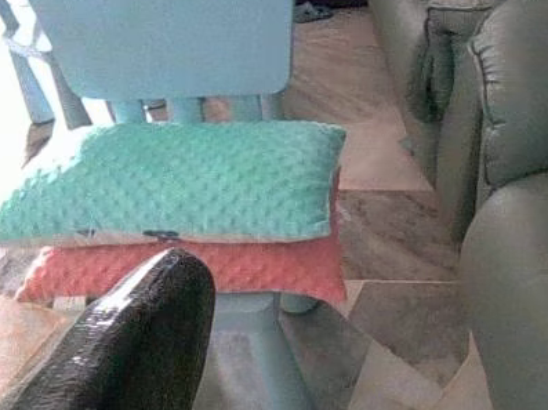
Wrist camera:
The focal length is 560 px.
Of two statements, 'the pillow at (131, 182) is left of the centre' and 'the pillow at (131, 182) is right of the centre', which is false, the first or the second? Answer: The second.
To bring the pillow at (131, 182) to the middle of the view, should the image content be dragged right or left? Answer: Right.
